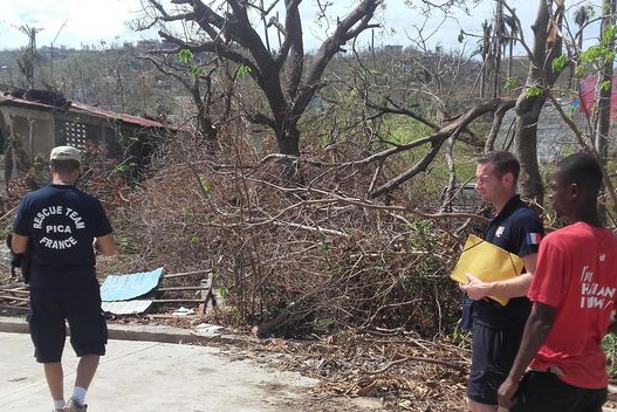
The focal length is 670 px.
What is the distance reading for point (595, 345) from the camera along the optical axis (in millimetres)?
2660

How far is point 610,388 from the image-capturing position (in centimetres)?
509

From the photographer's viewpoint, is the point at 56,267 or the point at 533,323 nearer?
the point at 533,323

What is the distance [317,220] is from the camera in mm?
6947

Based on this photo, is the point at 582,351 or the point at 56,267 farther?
the point at 56,267

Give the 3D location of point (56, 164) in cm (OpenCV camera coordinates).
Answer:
(-166, -27, 441)

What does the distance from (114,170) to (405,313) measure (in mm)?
9121

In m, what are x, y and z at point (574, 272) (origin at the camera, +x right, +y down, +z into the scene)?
(1.02, 0.25, 2.53)

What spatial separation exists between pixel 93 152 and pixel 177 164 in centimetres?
468

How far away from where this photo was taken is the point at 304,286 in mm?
6562

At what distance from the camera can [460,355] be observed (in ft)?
17.5

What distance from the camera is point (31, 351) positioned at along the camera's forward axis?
6480 millimetres

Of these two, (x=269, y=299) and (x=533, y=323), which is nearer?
(x=533, y=323)

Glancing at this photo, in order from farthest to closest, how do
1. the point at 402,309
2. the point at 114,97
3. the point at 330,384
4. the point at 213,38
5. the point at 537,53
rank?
the point at 114,97, the point at 213,38, the point at 537,53, the point at 402,309, the point at 330,384

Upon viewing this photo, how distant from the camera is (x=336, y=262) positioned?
21.2 ft

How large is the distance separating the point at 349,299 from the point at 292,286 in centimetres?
64

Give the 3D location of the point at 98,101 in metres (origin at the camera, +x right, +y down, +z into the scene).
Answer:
(-13.94, -6.98, 44.47)

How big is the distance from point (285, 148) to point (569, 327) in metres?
8.80

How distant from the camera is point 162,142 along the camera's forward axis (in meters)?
13.4

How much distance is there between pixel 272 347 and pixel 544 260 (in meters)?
4.11

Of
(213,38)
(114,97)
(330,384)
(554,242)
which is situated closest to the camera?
(554,242)

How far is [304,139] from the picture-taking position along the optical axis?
11996 millimetres

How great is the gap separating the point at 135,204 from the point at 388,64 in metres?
5.35
